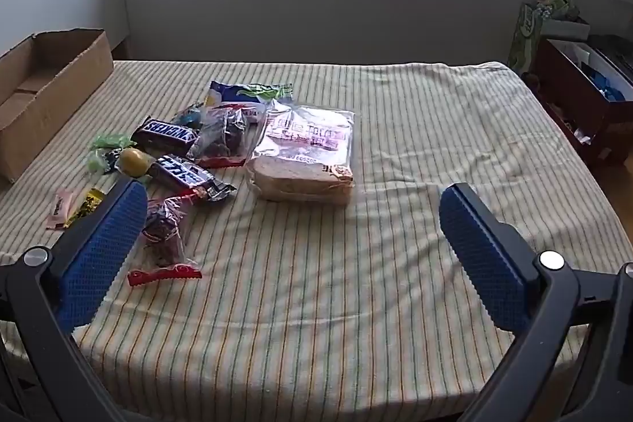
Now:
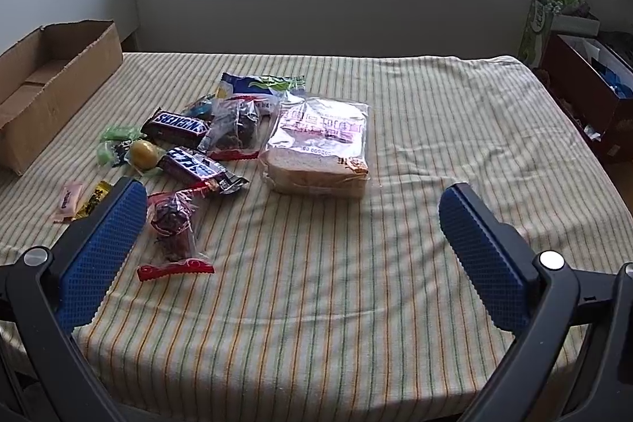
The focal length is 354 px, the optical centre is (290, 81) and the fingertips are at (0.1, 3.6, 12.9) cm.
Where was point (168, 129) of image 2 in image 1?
[157, 137]
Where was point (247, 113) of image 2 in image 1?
[234, 121]
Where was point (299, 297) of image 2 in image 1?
[286, 301]
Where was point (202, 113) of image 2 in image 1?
[191, 121]
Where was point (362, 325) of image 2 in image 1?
[347, 329]
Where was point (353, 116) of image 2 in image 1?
[339, 124]
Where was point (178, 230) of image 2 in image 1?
[167, 236]
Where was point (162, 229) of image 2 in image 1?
[151, 236]
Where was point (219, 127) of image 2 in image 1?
[207, 135]
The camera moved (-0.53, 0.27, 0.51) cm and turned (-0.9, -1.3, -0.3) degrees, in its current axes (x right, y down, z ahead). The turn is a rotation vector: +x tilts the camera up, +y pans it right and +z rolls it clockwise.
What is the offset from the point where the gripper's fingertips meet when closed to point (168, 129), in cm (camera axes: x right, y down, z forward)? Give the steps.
In image 1: (157, 137)
Lens distortion: small
Without the rotation = (157, 137) rotated by (0.9, 1.3, 0.3) degrees = (166, 130)
Shift in x = 166 − 168 = -2 px, too small to triangulate
Estimated depth ≈ 33.0 cm
Right of the camera ≈ -12.0 cm
Down from the camera ≈ 4.7 cm
Offset = (right, down, depth) − fingertips = (-12.0, 4.7, 33.0) − (0.1, 3.6, 12.9) = (-12.1, 1.1, 20.1) cm
Between the fingers? no
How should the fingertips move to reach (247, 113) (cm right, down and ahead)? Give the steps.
In image 1: (234, 121)
Lens distortion: small
Without the rotation = (234, 121) rotated by (0.9, 1.3, 0.3) degrees = (242, 115)
Shift in x = 242 − 247 = -5 px, too small to triangulate
Estimated depth ≈ 33.2 cm
Right of the camera = (x − centre x) × depth ÷ focal length = (247 − 290) × 33.2 ÷ 354 = -4.0 cm
Down from the camera = (y − centre y) × depth ÷ focal length = (113 − 81) × 33.2 ÷ 354 = 3.0 cm
Offset = (right, down, depth) − fingertips = (-4.0, 3.0, 33.2) − (0.1, 3.6, 12.9) = (-4.1, -0.6, 20.3) cm
Between the fingers? no
